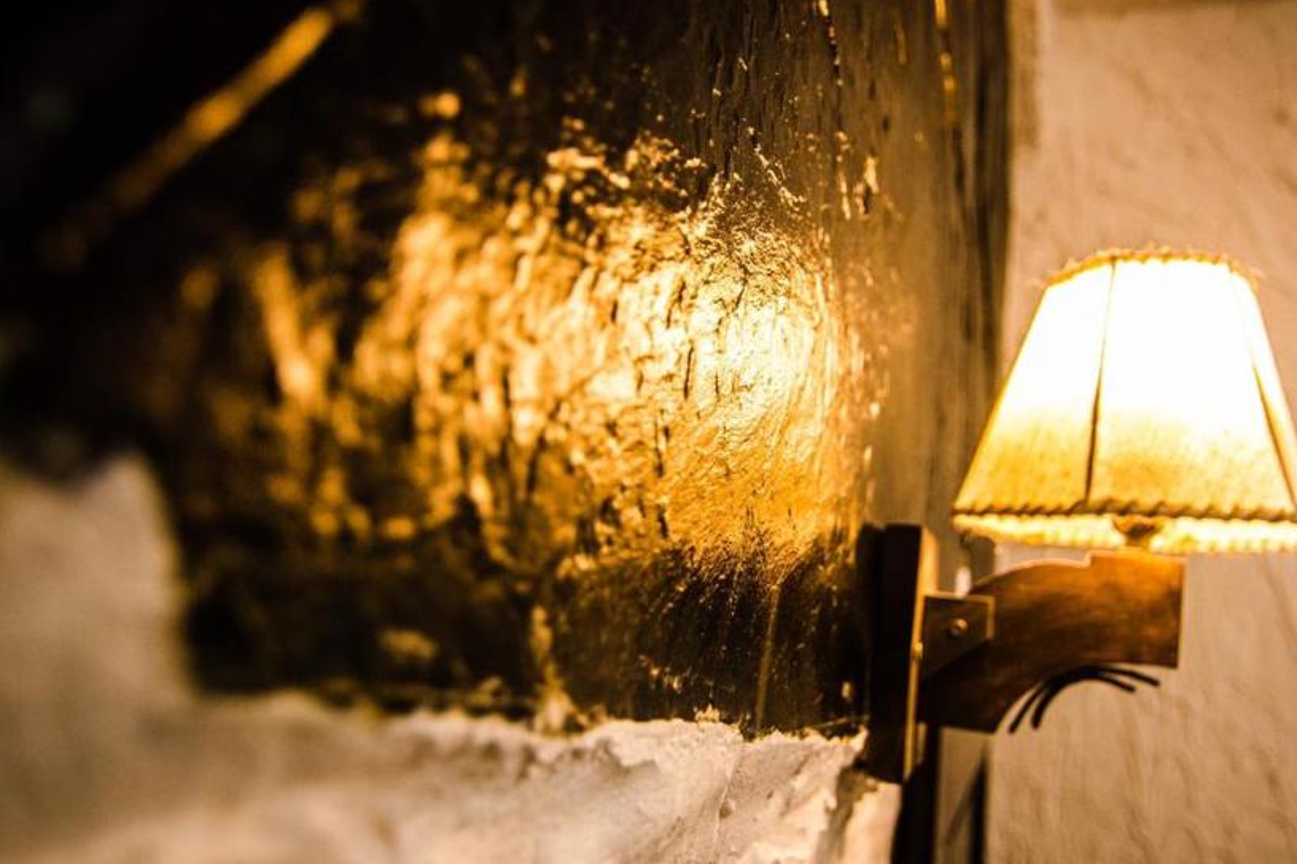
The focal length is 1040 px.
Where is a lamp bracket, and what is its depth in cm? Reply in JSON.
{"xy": [1003, 635], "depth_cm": 49.8}
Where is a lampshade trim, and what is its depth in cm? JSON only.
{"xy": [1154, 516], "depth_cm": 40.6}
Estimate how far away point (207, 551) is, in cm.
16.5
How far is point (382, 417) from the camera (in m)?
0.19
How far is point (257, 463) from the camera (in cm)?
16.9
